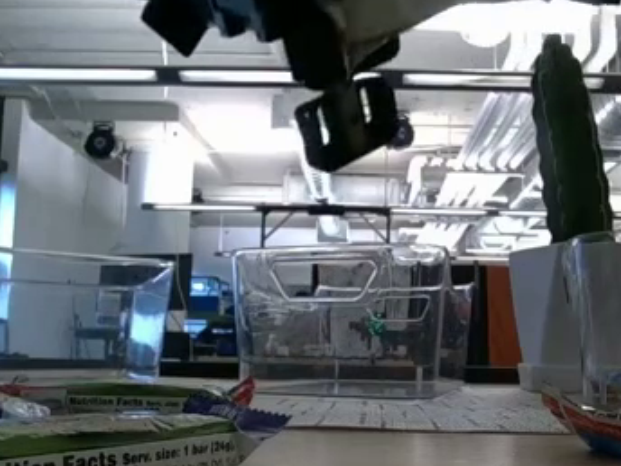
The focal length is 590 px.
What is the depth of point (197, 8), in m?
0.327
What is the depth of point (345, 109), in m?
0.307
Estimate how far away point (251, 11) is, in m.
0.279
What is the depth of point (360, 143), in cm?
31.7
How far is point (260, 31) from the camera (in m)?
0.283
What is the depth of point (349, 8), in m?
0.278
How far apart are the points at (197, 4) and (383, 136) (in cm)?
12.5
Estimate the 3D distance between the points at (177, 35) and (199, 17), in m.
0.024
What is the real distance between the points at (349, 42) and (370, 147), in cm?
7.4
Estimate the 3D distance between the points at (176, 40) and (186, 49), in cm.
0.8
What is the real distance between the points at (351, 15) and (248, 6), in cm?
6.4
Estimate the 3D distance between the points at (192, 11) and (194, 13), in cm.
0.1
